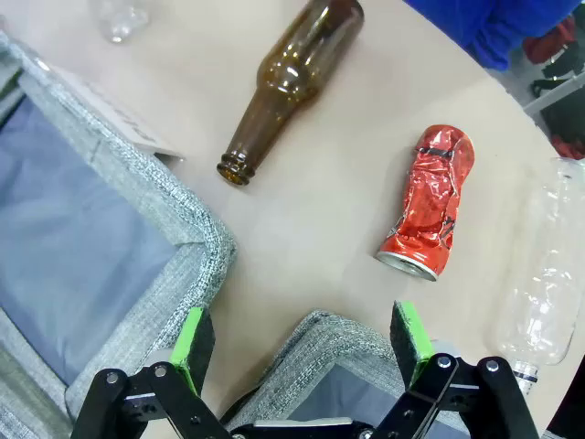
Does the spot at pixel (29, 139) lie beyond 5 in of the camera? yes
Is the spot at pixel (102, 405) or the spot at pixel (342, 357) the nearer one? the spot at pixel (102, 405)
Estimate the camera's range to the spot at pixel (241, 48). 10.6 in
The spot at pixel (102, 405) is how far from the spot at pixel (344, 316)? 8.1 in
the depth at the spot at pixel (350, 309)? 10.1 in
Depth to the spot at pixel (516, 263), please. 11.4 in
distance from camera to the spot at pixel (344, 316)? 10.1 in
